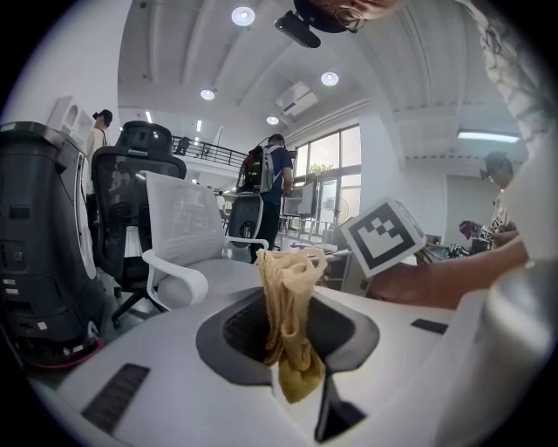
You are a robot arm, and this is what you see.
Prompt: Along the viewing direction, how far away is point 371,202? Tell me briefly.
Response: About 11.1ft from the camera.

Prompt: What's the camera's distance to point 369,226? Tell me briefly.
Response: Depth: 0.4ft.

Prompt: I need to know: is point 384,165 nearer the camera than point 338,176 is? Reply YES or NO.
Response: YES

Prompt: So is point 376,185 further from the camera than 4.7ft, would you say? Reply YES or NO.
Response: YES

